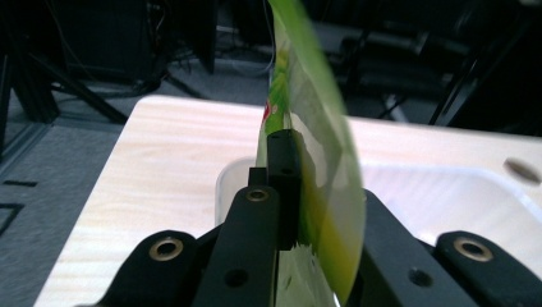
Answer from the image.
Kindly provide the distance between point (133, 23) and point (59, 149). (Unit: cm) Measured in 3D, the distance from point (133, 23) to point (59, 149) is 58.0 centimeters.
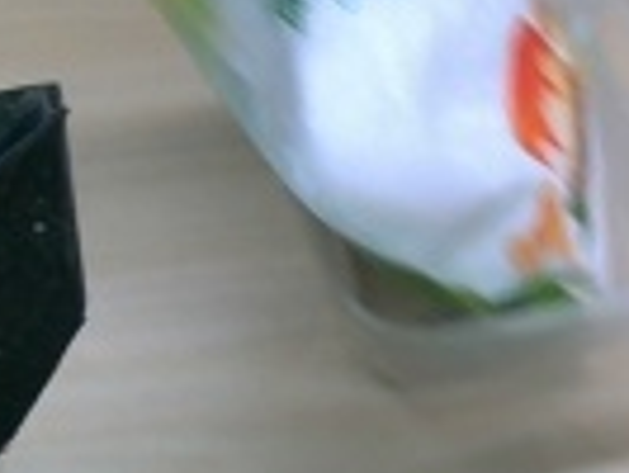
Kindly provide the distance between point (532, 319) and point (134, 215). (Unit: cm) Measured in 3D, the distance from point (532, 319) to point (134, 215) is 13.3 centimeters.
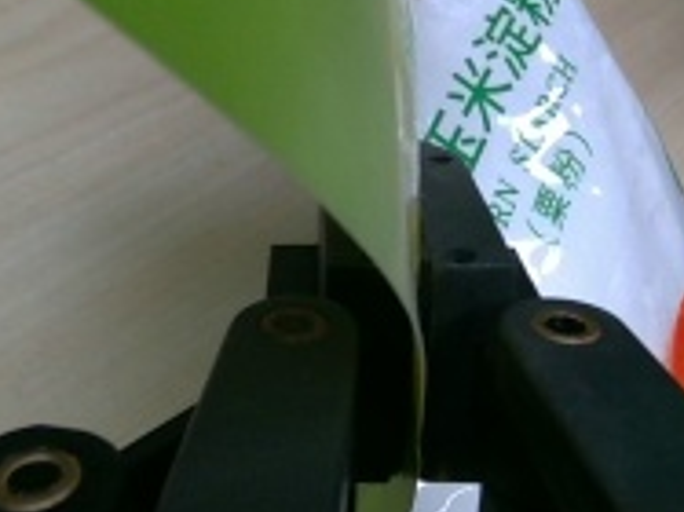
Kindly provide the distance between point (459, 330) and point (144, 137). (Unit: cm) Measured in 3D, the distance from point (459, 330) to point (144, 137) is 14.2 centimeters.
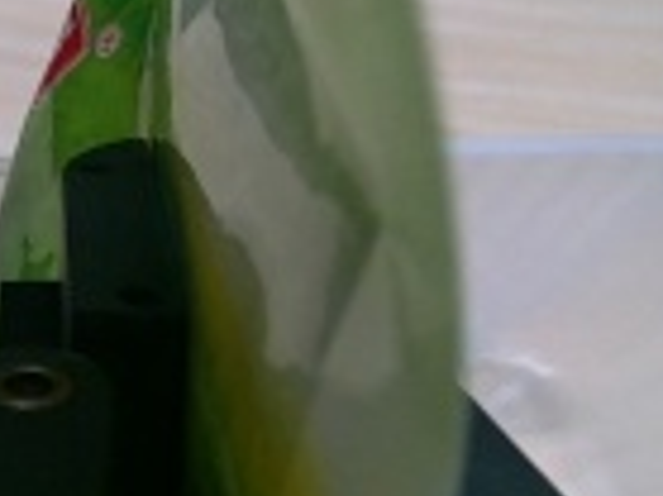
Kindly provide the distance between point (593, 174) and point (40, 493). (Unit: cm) Measured in 3D, the distance from point (593, 174) to point (40, 493) is 21.3 centimeters.
